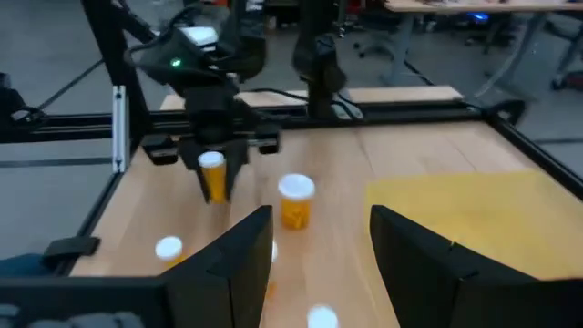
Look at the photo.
Q: Pixel 503,247 nearer to the lens than pixel 24,42?
A: Yes.
Q: Pixel 485,21 nearer to the lens than pixel 510,111?
A: No.
Q: Pixel 177,23 nearer to the lens than pixel 24,186?
A: Yes.
Q: Distance of pixel 511,23 from the lens?
A: 3.36m.
Q: Please give distance of pixel 511,23 from pixel 510,111.
A: 3.74m.
Q: So how far is pixel 24,42 from pixel 24,186?
A: 2.97m.
